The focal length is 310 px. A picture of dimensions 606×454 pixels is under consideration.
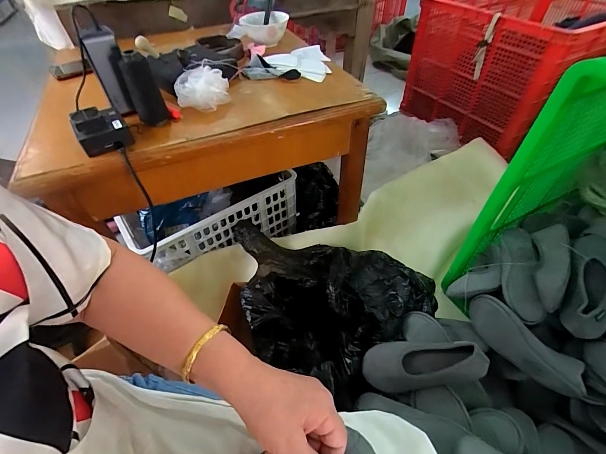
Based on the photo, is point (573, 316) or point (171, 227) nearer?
point (573, 316)

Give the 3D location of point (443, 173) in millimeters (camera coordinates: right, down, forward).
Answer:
(561, -215, 1232)

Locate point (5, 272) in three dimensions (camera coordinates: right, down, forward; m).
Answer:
(-0.162, 0.025, 0.169)

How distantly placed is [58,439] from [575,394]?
80.4cm

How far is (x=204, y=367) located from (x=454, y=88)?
1.631 m

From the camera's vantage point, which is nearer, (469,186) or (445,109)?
(469,186)

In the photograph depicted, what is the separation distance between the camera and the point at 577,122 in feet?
2.006

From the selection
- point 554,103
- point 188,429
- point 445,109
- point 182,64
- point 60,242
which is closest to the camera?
point 60,242

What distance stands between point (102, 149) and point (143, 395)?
35.9cm

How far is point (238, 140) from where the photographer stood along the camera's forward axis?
53.2cm

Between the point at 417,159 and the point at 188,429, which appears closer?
the point at 188,429

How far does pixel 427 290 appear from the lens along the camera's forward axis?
746 mm

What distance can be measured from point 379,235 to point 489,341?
497mm

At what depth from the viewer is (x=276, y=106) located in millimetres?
569

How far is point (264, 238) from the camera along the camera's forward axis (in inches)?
33.44

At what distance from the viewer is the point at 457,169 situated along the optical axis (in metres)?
1.234

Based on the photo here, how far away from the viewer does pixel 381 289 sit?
759 millimetres

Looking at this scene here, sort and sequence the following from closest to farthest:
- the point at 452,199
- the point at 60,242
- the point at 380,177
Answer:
the point at 60,242, the point at 452,199, the point at 380,177

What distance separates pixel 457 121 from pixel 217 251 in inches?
51.32

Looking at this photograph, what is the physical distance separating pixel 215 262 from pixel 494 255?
73.1 cm

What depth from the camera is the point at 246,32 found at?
31.48 inches

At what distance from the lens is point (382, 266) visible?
81.1 cm

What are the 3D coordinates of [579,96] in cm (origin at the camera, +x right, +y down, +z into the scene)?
(48.0, -22.7, 53.6)
